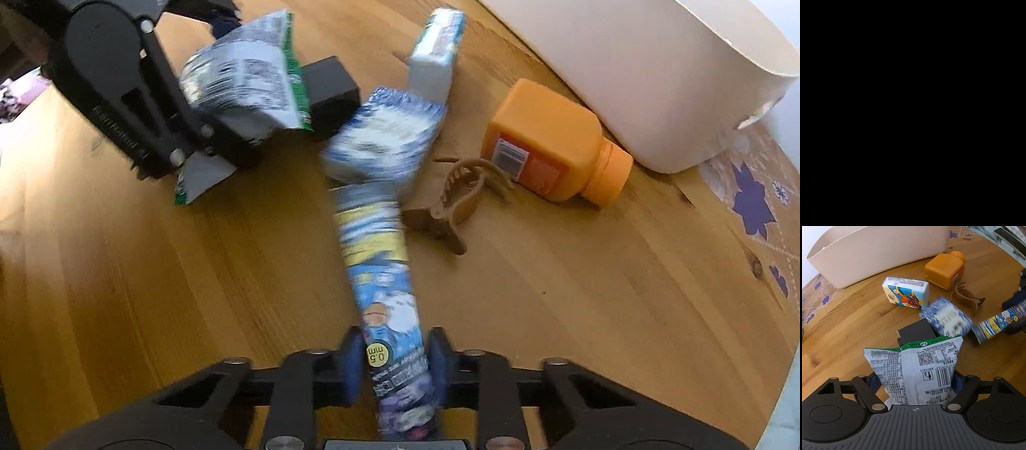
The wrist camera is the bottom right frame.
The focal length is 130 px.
<question>Compare the depth of the cartoon tissue pack at pixel <906, 293> and the surface at <836, 396>; which is closer to the camera?</question>
<answer>the surface at <836, 396></answer>
<question>Is the orange bottle at pixel <944, 270> more distant from the camera than 80 millimeters?</question>
<answer>yes</answer>
<question>whether the black block at pixel <915, 331> is farther from the viewer than the round wooden desk at pixel <836, 322></question>
<answer>no</answer>
<question>What depth would a depth sensor at the camera report for the tan hair clip at pixel <966, 296>? Roughly is fine.</question>
<answer>194 millimeters</answer>
<question>Between the orange bottle at pixel <944, 270> and the black block at pixel <915, 331>, how far is it? Roughly is fine.</question>
<answer>111 millimeters</answer>
<question>How far do you reckon the long blue pen pack at pixel <1003, 322> is from the round wooden desk at pixel <836, 322>? Roughly is fine.</question>
<answer>302 millimeters</answer>
<question>In this picture, how far from the camera is the surface at <853, 430>? Roughly is fine.</question>
<answer>41 millimeters</answer>
<question>closer one? the cream bin at pixel <876, 253> / the long blue pen pack at pixel <1003, 322></question>
<answer>the long blue pen pack</answer>
